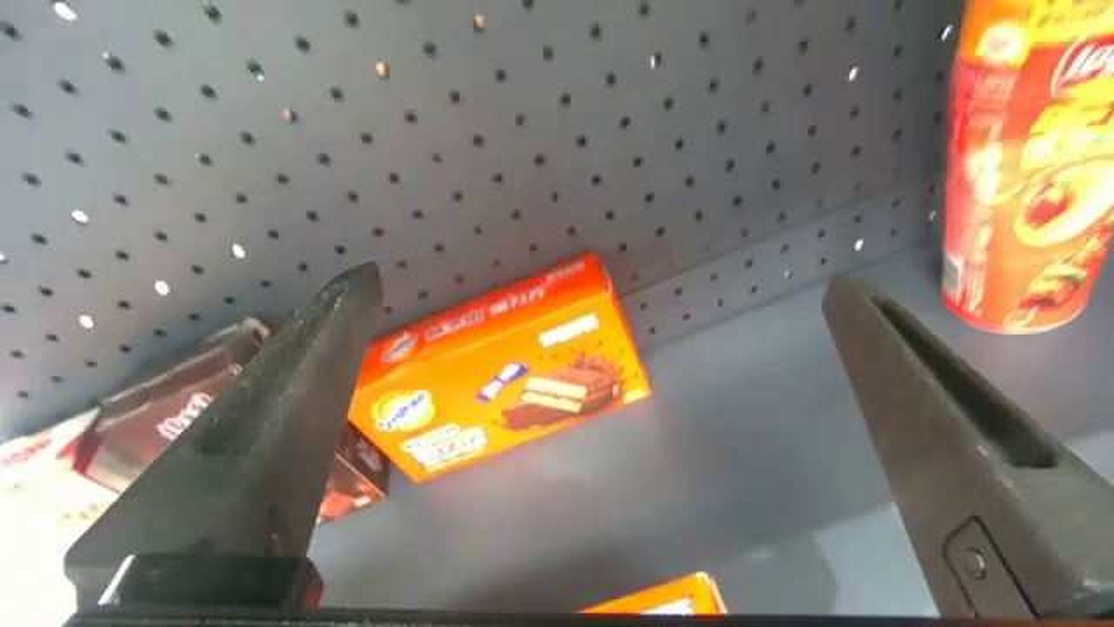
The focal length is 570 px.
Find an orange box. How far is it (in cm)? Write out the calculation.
Pixel: (493, 375)
Opposite edges: (361, 428), (626, 321)
Apparent size = sqrt((626 - 361)^2 + (428 - 321)^2) = 286 px
Actual size ≈ 17.1 cm
Depth = focal length * actual size / apparent size = 570 * 17.1 / 286 = 34.1 cm
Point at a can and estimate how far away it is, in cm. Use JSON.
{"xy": [1031, 141], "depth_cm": 24.8}
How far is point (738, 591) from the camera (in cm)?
27.4
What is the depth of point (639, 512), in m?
0.318
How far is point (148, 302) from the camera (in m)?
0.311
